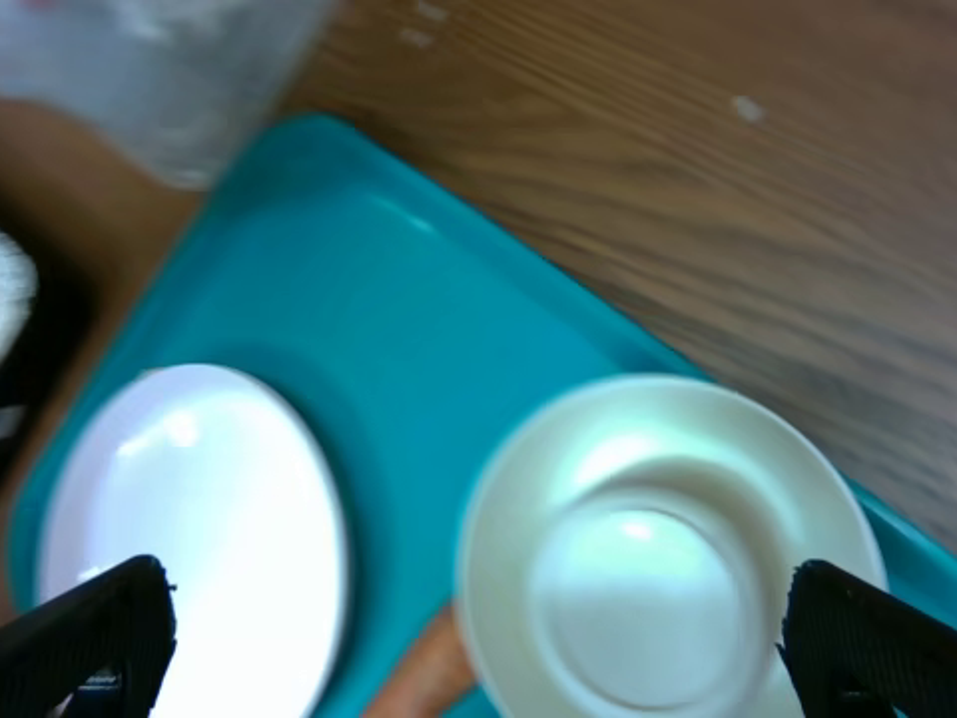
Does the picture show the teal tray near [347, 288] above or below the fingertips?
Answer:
The teal tray near [347, 288] appears above the fingertips in the picture.
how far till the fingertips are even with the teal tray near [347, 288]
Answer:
About 8.6 in, forward only.
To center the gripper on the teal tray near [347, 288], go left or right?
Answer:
Looks like left.
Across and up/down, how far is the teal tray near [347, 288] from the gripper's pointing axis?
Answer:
It's 2.4 in to the left and 1.0 in down in the gripper's frame.
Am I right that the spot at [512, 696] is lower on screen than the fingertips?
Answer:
Yes.
